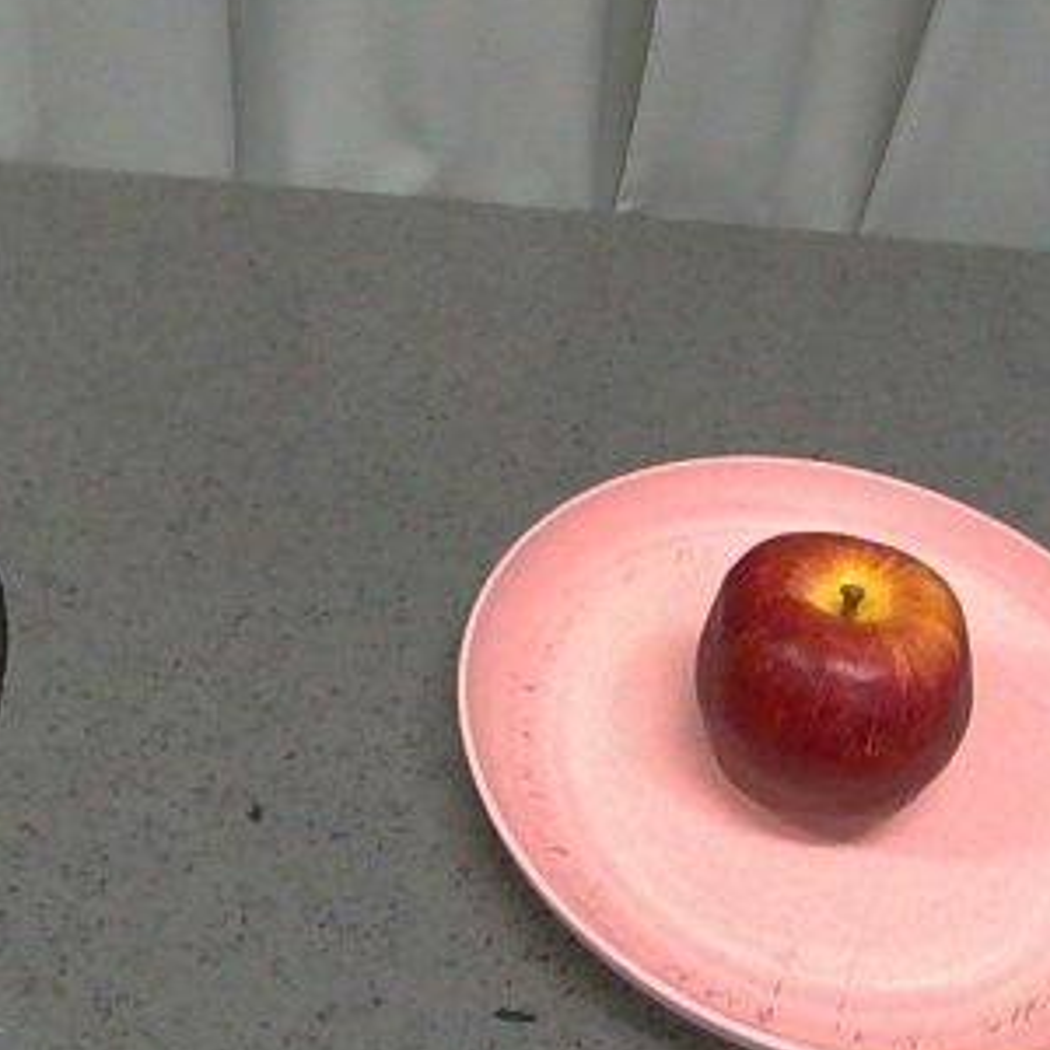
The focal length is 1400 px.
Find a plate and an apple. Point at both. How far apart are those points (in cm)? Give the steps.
Plate: at (1030, 911), depth ≈ 38.9 cm
Apple: at (838, 659), depth ≈ 37.1 cm
Offset in the image plane ≈ 9.6 cm
Depth offset = 38.9 − 37.1 = 1.8 cm
Straight-line distance = √(offset in the image plane² + depth offset²) = √(9.6² + 1.8²) = 9.8 cm
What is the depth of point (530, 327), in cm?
63.9
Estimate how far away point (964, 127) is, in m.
0.687
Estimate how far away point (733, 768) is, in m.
0.393
